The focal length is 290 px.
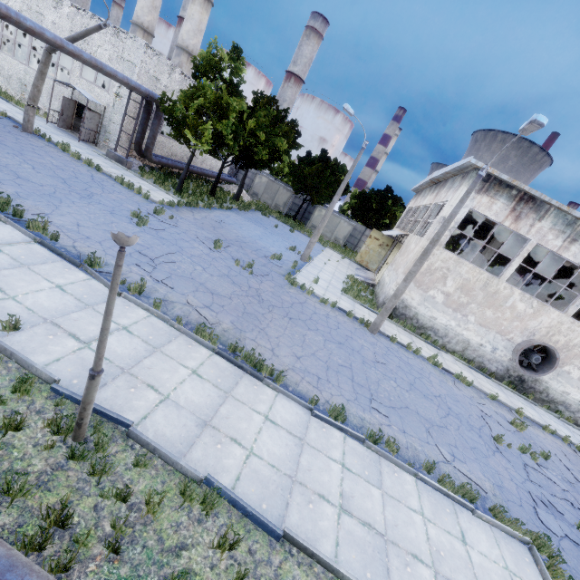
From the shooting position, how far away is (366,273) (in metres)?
29.1

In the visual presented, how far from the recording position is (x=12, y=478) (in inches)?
147

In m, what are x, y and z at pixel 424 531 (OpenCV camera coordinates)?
(2.78, 5.00, 6.00)

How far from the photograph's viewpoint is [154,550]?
377cm

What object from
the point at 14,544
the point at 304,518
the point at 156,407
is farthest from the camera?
the point at 156,407

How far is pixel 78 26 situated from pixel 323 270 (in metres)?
24.4

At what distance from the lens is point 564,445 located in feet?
46.4

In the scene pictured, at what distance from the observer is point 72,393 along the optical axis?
4.88 meters

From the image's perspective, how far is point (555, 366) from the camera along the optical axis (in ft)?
55.5

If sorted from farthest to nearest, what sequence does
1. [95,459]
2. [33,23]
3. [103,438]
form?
[33,23]
[103,438]
[95,459]

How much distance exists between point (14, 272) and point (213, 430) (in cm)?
604

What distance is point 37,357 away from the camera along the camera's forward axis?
5.30 metres

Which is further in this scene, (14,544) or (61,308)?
(61,308)

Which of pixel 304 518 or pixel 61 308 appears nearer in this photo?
pixel 304 518

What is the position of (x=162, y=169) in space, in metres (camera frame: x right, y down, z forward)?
(-11.27, -10.63, 25.67)

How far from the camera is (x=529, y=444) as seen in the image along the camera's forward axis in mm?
11102

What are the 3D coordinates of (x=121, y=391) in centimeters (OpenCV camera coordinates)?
(-319, 193, 550)

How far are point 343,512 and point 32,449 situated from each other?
524 cm

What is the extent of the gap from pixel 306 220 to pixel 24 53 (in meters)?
34.3

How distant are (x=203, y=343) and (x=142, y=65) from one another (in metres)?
22.6

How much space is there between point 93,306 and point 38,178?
919cm

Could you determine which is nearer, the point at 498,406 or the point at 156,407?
the point at 156,407

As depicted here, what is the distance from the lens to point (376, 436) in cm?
794
